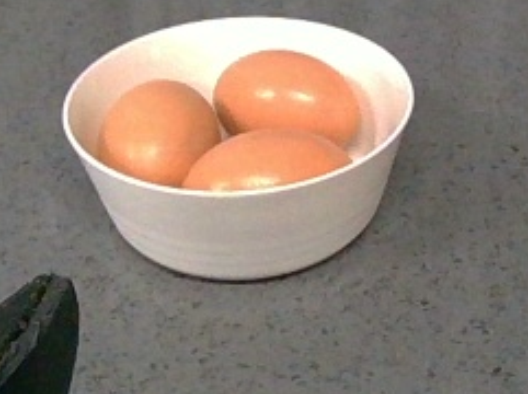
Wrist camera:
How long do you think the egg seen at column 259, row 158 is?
From one end to the other, the egg seen at column 259, row 158 is roughly 0.048 m.
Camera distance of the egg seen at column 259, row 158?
The z-distance from the camera to the egg seen at column 259, row 158 is 0.272 m.
